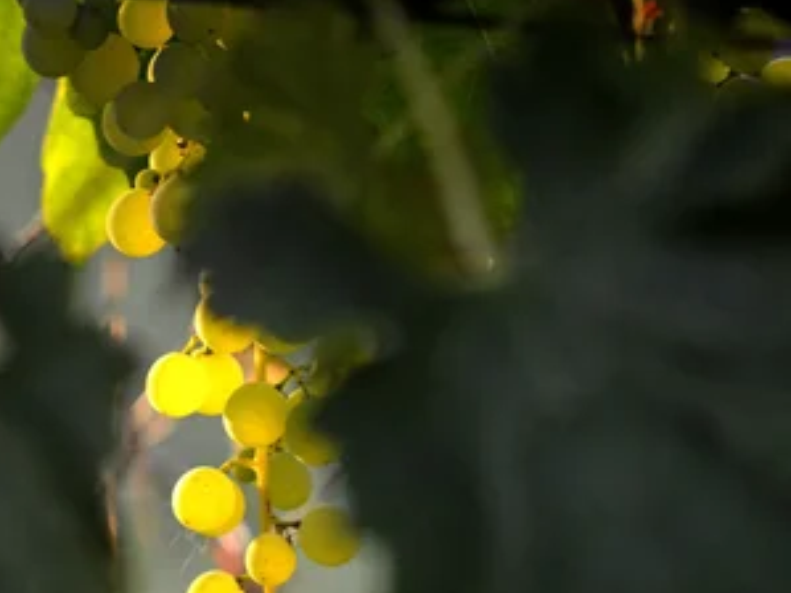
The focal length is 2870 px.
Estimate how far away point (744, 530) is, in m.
0.433
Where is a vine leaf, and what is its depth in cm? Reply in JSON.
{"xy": [75, 183], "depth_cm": 70.7}
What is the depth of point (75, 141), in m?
0.706
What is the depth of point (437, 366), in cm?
44.0
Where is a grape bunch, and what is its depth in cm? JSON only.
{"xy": [268, 565], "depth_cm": 61.7}
